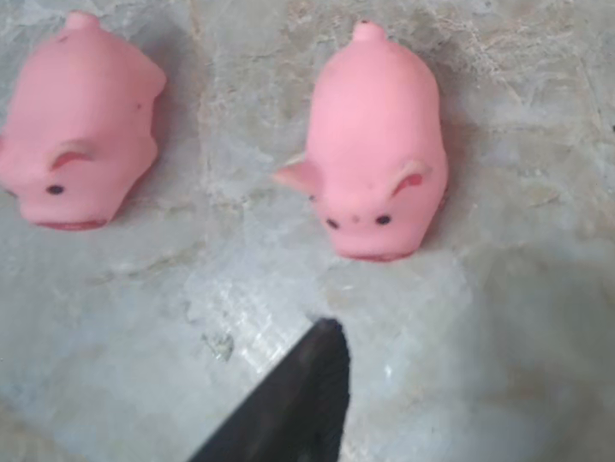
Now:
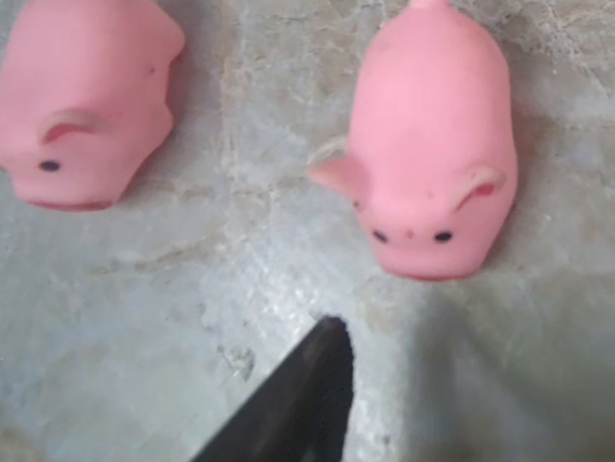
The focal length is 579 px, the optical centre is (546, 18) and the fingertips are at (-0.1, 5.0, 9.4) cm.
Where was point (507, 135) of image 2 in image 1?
[438, 138]
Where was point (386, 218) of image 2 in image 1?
[337, 208]
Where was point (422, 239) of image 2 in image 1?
[366, 223]
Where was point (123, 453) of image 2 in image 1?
[122, 432]
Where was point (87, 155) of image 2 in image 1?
[88, 179]
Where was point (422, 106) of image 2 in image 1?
[363, 117]
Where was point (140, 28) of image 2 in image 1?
[129, 71]
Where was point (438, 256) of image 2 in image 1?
[381, 237]
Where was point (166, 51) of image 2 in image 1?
[151, 89]
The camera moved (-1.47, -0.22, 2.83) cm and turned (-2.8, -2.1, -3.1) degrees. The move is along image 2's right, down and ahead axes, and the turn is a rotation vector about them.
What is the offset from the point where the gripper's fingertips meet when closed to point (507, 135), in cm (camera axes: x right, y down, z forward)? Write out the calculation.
In image 1: (438, 138)
Lens distortion: small
With the camera's turn undone = (438, 138) rotated by (2.8, 2.1, 3.1) degrees = (455, 103)
Shift in x = 455 - 507 = -52 px
Pixels from centre = 455 - 546 = -91 px
Depth = (focal length * move right - pixels from centre * move ahead) / shift = (579 * (-1.47) - (-91) * 2.83) / (-52) = (-851.13 - (-257.53)) / (-52) = -593.6 / (-52) = 11.4 cm
Right of the camera = (x - centre x) * depth / focal length = (507 - 546) * 11.4 / 579 = -0.8 cm
Down from the camera = (y - centre y) * depth / focal length = (135 - 18) * 11.4 / 579 = 2.3 cm
Offset = (right, down, depth) - fingertips = (-0.8, 2.3, 11.4) - (-0.1, 5.0, 9.4) = (-0.7, -2.7, 2.0) cm
Between the fingers? no
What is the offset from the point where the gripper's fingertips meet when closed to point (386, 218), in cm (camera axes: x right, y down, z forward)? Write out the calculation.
In image 1: (337, 208)
Lens distortion: small
With the camera's turn undone = (337, 208) rotated by (2.8, 2.1, 3.1) degrees = (355, 164)
Shift in y = 164 - 218 = -54 px
Pixels from centre = 164 - 18 = 146 px
Depth = (focal length * move down - pixels from centre * move ahead) / shift = (579 * (-0.22) - 146 * 2.83) / (-54) = (-127.38 - 413.18) / (-54) = -540.56 / (-54) = 10.0 cm
Right of the camera: about -2.7 cm
Down from the camera: about 3.2 cm
Offset = (right, down, depth) - fingertips = (-2.7, 3.2, 10.0) - (-0.1, 5.0, 9.4) = (-2.6, -1.8, 0.6) cm
Between the fingers? maybe
